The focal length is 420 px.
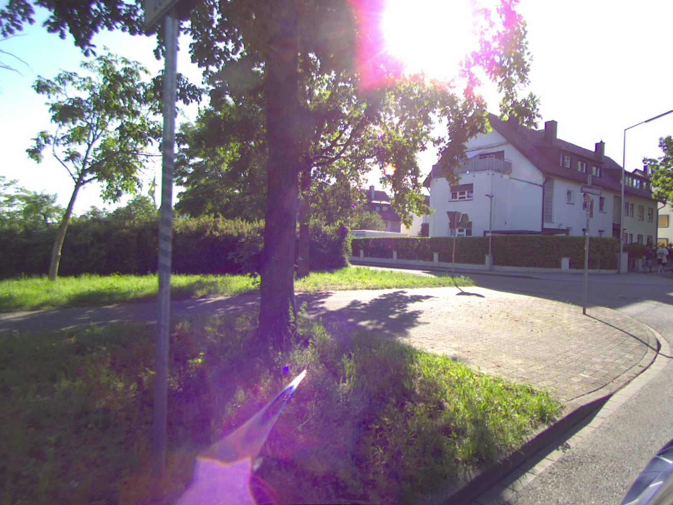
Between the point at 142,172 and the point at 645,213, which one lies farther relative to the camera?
the point at 645,213

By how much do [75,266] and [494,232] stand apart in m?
25.7

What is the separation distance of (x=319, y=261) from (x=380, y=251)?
47.2ft

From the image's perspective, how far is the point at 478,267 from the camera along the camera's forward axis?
27.1m

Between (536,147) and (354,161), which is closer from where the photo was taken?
(354,161)

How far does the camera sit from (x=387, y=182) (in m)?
16.4

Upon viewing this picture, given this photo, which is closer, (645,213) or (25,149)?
(25,149)

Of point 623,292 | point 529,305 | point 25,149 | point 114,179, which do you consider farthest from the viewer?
point 623,292

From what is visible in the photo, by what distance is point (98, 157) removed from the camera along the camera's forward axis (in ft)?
38.8

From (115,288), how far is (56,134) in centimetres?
514

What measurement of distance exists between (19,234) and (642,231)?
161 ft

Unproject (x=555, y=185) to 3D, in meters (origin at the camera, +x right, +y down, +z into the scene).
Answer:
(15.95, -4.73, 30.63)

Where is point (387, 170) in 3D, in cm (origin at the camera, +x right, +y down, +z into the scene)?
(185, -288, 1517)

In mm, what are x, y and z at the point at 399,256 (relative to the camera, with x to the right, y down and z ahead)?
(5025, 332, 33428)

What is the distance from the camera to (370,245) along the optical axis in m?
36.2

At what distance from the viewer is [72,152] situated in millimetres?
11138

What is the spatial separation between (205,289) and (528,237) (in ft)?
69.0

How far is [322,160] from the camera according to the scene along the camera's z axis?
14031 mm

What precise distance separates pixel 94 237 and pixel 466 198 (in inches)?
976

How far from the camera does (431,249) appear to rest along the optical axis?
3049cm

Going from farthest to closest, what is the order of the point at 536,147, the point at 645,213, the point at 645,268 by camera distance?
the point at 645,213 → the point at 536,147 → the point at 645,268

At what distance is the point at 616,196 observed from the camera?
1458 inches

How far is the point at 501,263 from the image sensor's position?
2588 cm
